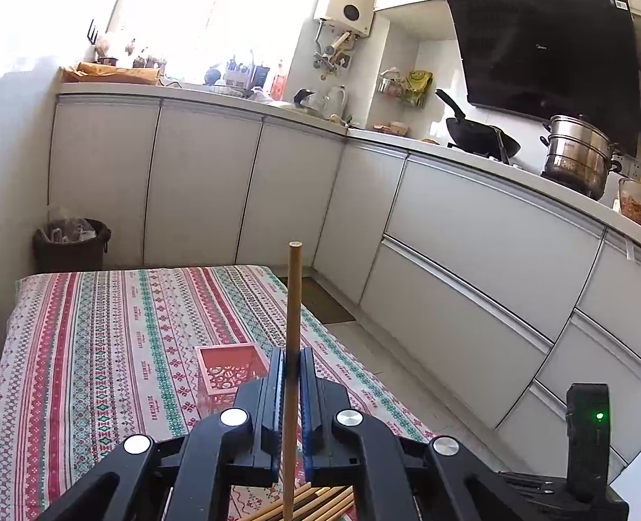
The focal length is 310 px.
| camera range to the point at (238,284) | 27.1in |
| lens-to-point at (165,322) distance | 19.1in |
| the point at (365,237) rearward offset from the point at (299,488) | 38.5in |
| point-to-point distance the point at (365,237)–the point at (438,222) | 14.2in |
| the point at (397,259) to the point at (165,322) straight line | 33.0in |
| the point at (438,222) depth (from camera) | 37.8in |
